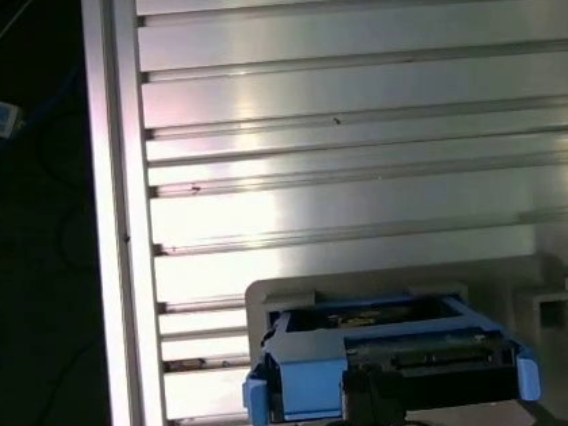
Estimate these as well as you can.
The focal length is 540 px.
Where along the depth axis is the disk @ column 380, row 327, counting from the camera? Tell me briefly.
Depth: 0.254 m.
The surface at column 131, row 281 is how far from the camera? Tell me briefly.
Depth: 0.385 m.
how far away is the surface at column 552, row 283 from the camera in this shot
Tell me briefly.
That's 0.352 m.
quick q: the surface at column 560, row 62 under 0.68 m from the cam?
yes
In the actual world, the disk @ column 380, row 327 is how far from the surface at column 560, row 62? Tell me briefly.
~0.241 m
what is distance of the surface at column 349, row 231 to the camera
Tell me briefly.
I'd estimate 0.368 m.
depth of the surface at column 330, row 99
Tell me briefly.
I'd estimate 0.369 m.
Depth to the surface at column 138, row 100, please. Tell me briefly.
0.379 m, roughly.
